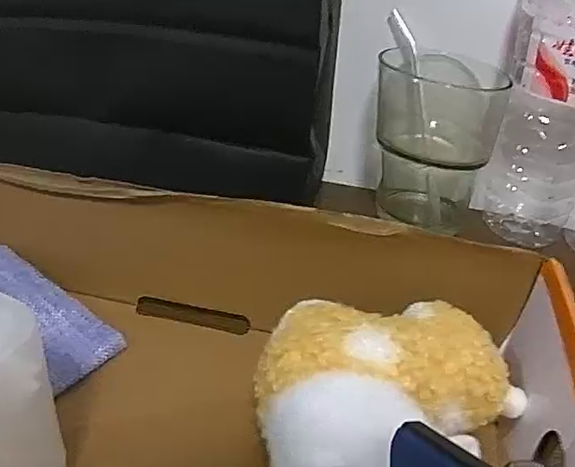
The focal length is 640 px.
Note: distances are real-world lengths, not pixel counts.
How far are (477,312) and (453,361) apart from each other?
63mm

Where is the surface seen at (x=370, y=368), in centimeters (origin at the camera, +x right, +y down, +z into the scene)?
(3.0, 4.7, 22.0)

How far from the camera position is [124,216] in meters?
0.303

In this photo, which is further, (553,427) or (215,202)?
(215,202)

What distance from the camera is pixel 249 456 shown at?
0.841 ft

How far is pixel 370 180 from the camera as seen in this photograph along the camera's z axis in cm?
48.1

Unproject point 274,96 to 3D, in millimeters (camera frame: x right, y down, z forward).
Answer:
(-6, -74, 342)

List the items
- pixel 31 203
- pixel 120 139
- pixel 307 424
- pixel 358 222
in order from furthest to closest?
pixel 120 139
pixel 31 203
pixel 358 222
pixel 307 424

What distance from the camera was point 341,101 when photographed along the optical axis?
460 millimetres

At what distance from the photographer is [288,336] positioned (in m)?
0.239

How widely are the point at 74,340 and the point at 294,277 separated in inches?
4.26

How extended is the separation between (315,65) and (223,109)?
0.061m

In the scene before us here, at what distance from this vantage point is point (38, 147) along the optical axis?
0.391 meters

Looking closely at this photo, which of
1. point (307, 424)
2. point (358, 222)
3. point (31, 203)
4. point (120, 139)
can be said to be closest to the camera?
point (307, 424)

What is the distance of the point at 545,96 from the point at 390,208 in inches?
5.00

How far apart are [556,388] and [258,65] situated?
21.8 cm

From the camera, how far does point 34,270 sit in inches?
12.32

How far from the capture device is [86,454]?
246mm

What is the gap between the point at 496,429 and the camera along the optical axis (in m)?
0.274

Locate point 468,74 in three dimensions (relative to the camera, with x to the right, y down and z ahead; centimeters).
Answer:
(12.9, -11.1, 43.0)

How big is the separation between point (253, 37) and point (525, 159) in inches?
7.73

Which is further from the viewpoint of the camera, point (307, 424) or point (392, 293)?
point (392, 293)
